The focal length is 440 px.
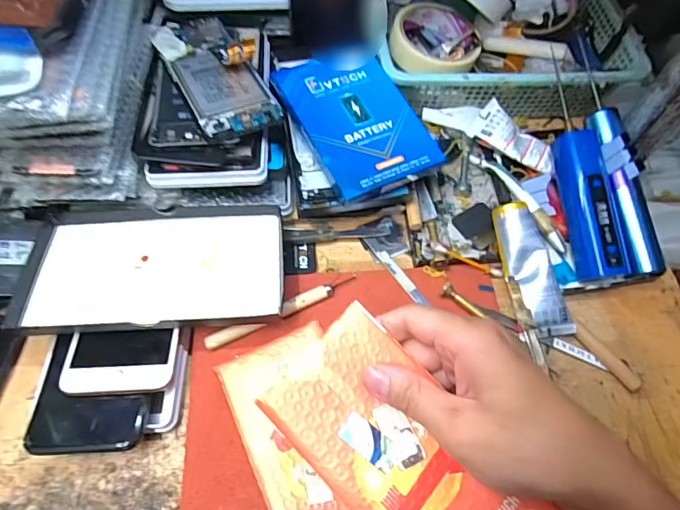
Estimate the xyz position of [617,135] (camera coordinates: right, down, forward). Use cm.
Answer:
(24.0, -10.4, 38.0)

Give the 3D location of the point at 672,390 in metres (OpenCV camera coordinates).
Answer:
(0.264, 0.108, 0.347)

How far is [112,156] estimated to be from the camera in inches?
13.52

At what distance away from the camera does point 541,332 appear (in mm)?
357

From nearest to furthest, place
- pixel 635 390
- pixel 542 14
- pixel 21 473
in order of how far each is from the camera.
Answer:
1. pixel 21 473
2. pixel 635 390
3. pixel 542 14

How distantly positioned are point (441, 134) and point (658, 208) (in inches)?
11.45

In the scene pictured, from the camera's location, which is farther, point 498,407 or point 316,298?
point 316,298

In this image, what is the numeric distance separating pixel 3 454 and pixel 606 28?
0.666 metres

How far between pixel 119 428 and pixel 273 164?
0.821 feet

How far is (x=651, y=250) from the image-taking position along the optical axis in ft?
1.223

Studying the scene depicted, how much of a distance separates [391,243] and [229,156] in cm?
16.1

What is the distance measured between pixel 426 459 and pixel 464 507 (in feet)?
0.107

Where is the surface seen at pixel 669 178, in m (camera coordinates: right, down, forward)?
(0.428, -0.100, 0.568)

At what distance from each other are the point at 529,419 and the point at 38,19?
38.5 cm

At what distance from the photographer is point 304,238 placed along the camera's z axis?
15.50 inches

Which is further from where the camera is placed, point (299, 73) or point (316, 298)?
point (299, 73)

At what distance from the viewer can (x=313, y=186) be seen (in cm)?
37.9

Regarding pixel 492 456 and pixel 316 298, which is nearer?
pixel 492 456

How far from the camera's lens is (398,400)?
246 mm

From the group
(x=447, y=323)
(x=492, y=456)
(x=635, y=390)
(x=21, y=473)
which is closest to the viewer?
(x=492, y=456)

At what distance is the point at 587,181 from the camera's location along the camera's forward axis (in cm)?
37.3

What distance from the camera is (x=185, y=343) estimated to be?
1.131 feet

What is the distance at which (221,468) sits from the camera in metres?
0.305
